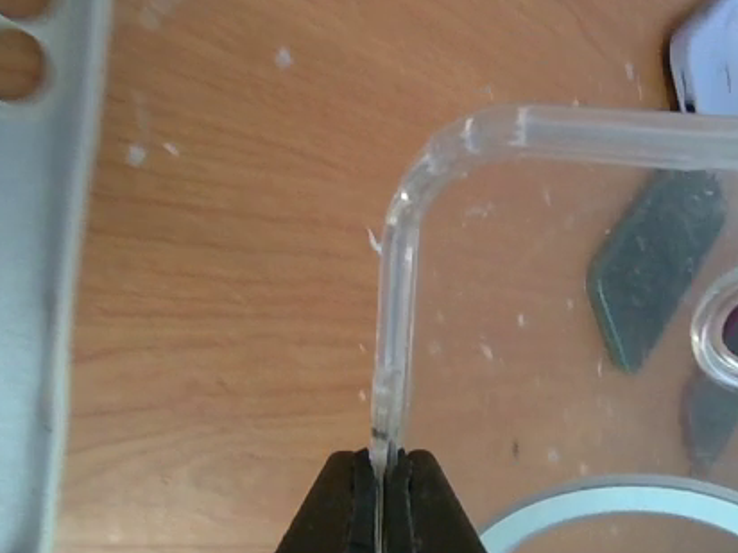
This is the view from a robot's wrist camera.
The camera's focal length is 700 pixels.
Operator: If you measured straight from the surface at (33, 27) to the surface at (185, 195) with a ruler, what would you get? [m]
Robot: Looks like 0.053m.
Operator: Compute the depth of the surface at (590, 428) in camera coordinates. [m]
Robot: Depth: 0.121m.
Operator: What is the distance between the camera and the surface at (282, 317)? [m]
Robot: Looks like 0.211m.
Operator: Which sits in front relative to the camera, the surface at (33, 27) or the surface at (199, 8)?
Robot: The surface at (33, 27) sits closer.
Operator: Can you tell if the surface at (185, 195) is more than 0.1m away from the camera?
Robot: Yes.
